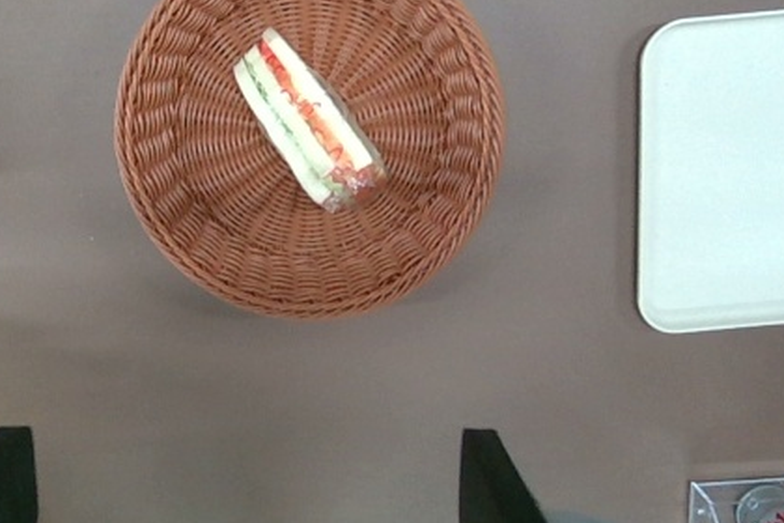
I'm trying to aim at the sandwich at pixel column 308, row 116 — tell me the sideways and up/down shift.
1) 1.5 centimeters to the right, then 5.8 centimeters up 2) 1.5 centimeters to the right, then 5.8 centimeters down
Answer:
1
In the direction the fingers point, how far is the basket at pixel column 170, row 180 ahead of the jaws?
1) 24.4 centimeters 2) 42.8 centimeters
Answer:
2
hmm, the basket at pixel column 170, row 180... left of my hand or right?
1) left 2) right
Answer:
1
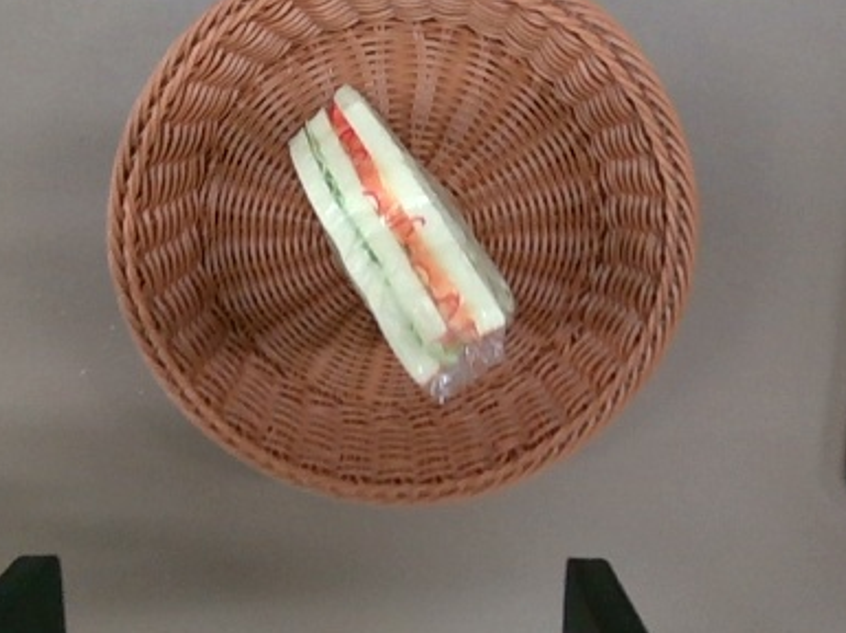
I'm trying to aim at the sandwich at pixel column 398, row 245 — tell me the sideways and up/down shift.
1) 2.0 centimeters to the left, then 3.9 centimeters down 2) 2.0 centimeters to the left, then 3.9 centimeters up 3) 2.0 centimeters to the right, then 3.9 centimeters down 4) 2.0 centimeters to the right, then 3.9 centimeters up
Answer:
4
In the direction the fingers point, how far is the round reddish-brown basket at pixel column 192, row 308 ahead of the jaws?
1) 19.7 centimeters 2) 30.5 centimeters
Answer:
2
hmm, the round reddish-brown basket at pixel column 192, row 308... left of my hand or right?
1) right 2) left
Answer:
2
